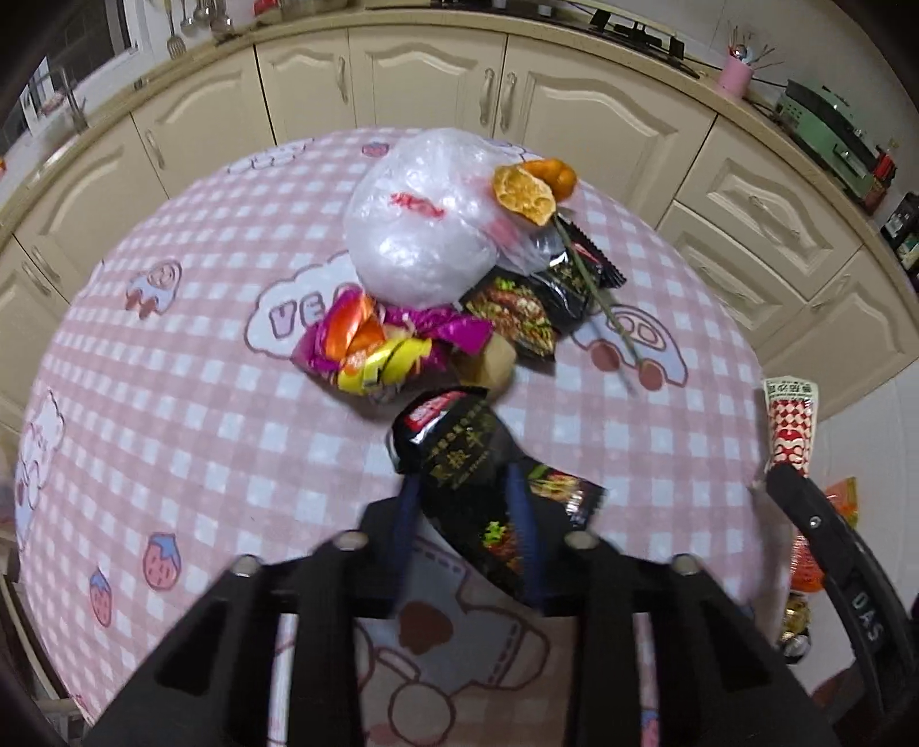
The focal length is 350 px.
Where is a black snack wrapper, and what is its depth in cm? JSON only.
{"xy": [451, 439], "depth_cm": 11.3}
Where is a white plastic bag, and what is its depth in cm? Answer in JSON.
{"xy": [425, 226], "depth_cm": 13.2}
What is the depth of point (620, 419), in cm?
14.5
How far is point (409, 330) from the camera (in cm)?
12.2
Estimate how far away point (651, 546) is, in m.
0.122
